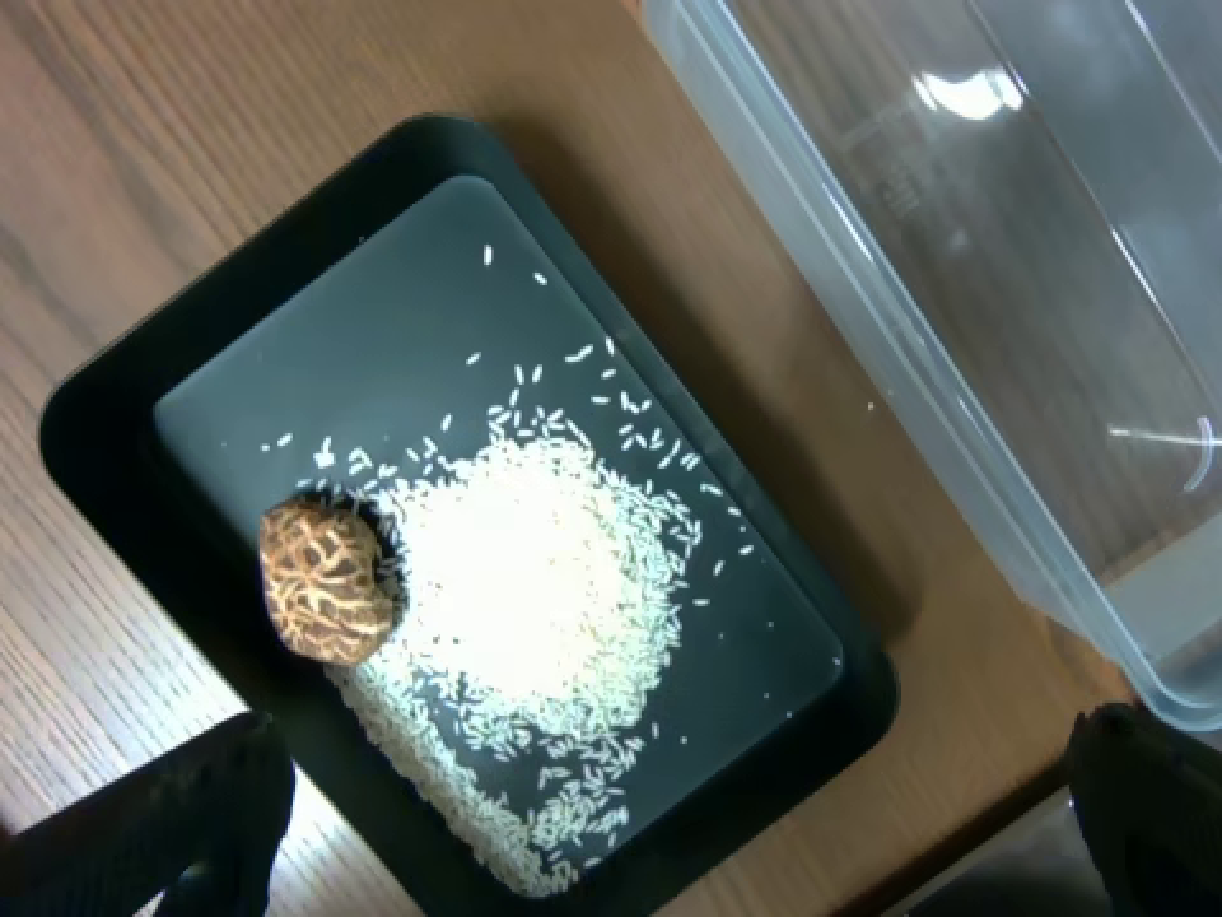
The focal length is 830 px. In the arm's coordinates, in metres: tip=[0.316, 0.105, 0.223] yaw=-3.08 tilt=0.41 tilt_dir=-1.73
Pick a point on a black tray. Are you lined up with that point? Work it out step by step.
Black tray: pixel (171, 416)
Going straight down, the gripper lands at: (624, 513)
Gap right in the picture ~ -0.172 m
Gap up in the picture ~ 0.037 m
Picture right, in the arm's axes = (cos(yaw), sin(yaw)) = (cos(-3.08), sin(-3.08)) = (-0.998, -0.062)
Picture up, in the arm's axes = (-sin(yaw), cos(yaw)) = (0.062, -0.998)
Move = gap right * picture right + gap up * picture up = -0.172 * (-0.998, -0.062) + 0.037 * (0.062, -0.998) = (0.174, -0.026) m
Goal = tip + move = (0.316, 0.105) + (0.174, -0.026) = (0.490, 0.079) m
Distance to move = sqrt(0.174**2 + (-0.026)**2) = 0.176 m
Lined up (within 0.02 m)? 0.176 >= 0.02, so no
